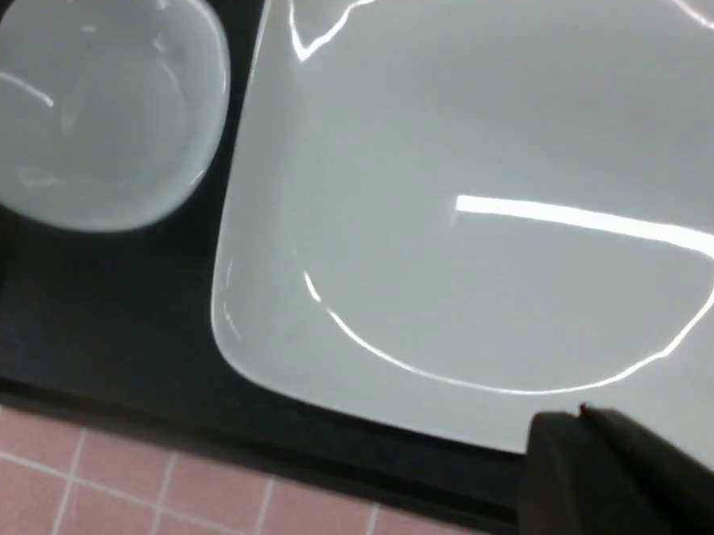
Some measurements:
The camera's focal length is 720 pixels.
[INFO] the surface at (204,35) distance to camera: 14 inches
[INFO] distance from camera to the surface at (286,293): 13 inches
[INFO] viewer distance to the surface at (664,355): 12 inches
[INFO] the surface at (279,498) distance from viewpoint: 13 inches
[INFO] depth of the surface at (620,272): 13 inches
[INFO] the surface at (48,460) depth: 14 inches
